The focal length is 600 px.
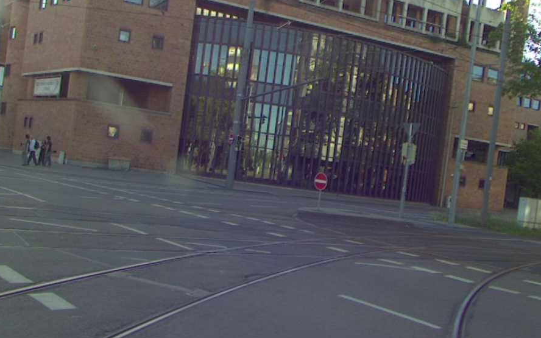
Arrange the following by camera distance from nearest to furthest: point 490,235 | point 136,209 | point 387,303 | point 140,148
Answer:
point 387,303 < point 136,209 < point 490,235 < point 140,148

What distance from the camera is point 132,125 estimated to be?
4298 cm

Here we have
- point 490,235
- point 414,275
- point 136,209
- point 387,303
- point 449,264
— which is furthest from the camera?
point 490,235

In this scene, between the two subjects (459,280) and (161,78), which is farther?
(161,78)

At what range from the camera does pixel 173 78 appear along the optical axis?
144ft

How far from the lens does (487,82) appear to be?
55.8 meters

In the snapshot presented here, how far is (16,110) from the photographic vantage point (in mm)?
52842

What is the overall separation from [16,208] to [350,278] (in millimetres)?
7383

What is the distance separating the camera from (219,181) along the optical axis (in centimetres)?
4466

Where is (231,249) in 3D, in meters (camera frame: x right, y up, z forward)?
(-0.72, -1.40, 10.85)

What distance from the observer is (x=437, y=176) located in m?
54.7

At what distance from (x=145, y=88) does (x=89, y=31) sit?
5.87 meters

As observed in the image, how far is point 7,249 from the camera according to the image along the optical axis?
7849mm

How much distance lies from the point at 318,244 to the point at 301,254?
231 cm

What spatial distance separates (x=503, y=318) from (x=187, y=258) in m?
4.52

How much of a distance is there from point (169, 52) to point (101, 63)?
4955mm

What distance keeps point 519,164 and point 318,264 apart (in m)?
71.8

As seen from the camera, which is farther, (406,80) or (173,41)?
(406,80)

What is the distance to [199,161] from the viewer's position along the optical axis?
147 feet

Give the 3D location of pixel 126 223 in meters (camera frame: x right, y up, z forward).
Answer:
(-3.04, -1.11, 12.57)

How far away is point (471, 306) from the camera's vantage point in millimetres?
8740

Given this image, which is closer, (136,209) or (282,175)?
(136,209)

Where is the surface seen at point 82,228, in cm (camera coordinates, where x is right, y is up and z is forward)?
(-343, -104, 1082)
